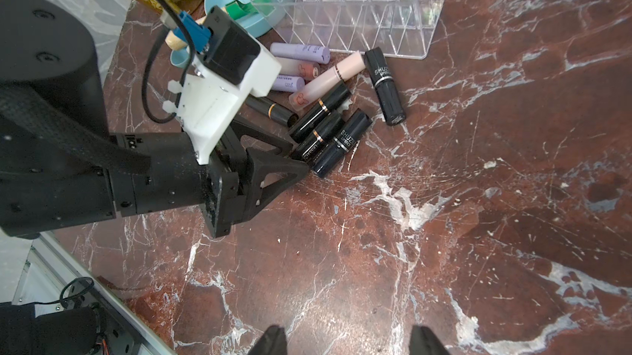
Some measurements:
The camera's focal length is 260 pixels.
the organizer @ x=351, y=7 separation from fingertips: 12.6 inches.
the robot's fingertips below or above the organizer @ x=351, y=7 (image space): Below.
